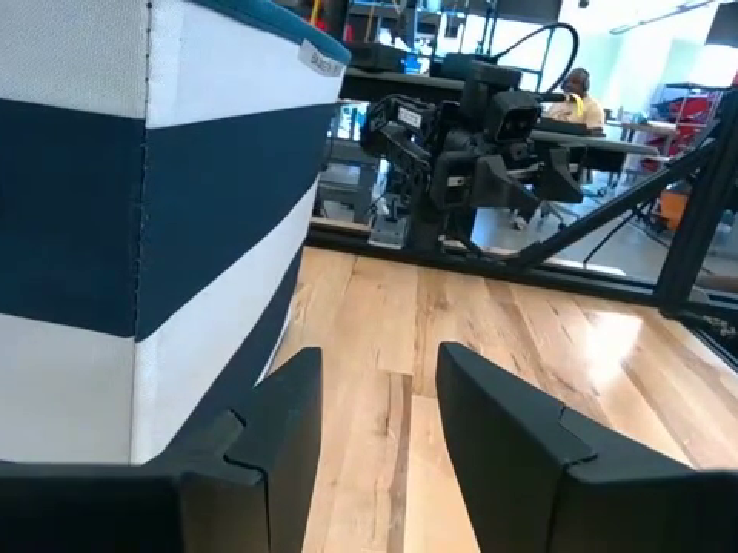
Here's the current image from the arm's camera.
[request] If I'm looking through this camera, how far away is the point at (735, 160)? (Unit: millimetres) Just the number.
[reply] 689
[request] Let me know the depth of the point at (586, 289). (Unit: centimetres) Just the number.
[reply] 78.4
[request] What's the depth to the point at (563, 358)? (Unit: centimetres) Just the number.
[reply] 54.9
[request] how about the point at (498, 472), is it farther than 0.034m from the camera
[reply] Yes
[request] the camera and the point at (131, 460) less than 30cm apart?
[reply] Yes
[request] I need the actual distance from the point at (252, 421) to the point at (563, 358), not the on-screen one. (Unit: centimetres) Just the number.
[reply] 53.5
